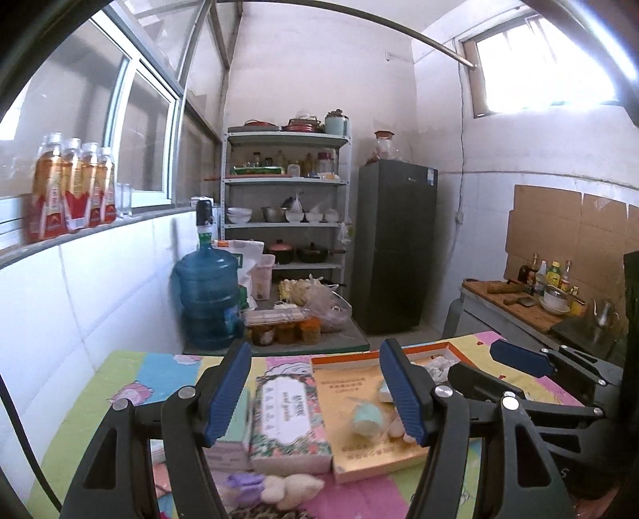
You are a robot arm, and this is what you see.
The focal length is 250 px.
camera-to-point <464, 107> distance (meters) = 1.4
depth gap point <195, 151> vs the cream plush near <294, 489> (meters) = 1.2
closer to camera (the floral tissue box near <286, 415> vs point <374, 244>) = floral tissue box near <286, 415>
